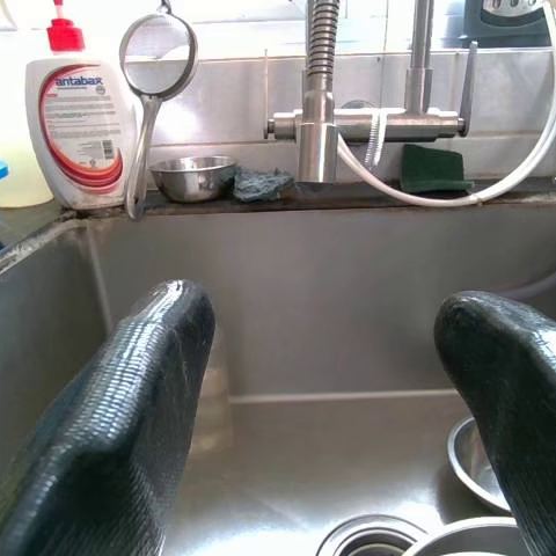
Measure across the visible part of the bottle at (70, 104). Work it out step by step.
True size ≈ 8.9 cm
Endpoints: (27, 110), (131, 97)
Size in pixels = √((131 - 27)² + (110 - 97)²) = 105 px
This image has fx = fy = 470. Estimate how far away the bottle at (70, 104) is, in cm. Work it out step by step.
Depth = focal length × true size / size in pixels = 470 × 8.9 / 105 = 39.8 cm
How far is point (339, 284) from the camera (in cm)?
47.0
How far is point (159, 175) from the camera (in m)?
0.44
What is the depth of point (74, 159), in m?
0.42
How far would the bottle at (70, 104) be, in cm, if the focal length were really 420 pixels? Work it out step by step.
Depth = focal length × true size / size in pixels = 420 × 8.9 / 105 = 35.6 cm
